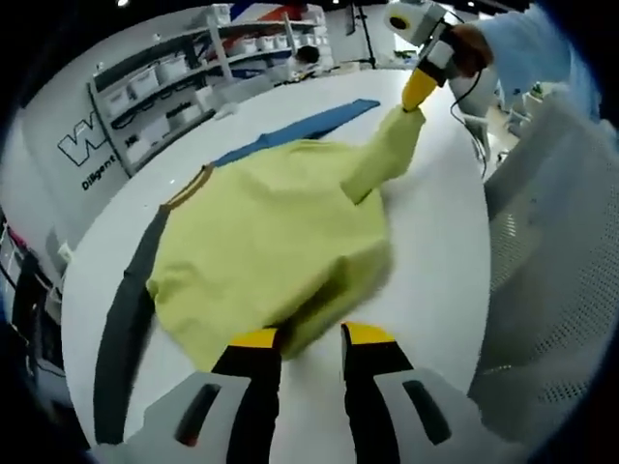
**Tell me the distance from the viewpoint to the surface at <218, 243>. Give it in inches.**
8.1 inches.

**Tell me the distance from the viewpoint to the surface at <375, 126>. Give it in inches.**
13.3 inches.

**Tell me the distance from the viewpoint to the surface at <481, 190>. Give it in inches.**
7.0 inches.

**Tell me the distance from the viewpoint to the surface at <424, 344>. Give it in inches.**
4.1 inches.

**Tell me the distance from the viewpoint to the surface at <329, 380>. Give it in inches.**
4.1 inches.

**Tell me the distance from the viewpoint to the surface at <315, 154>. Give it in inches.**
11.4 inches.

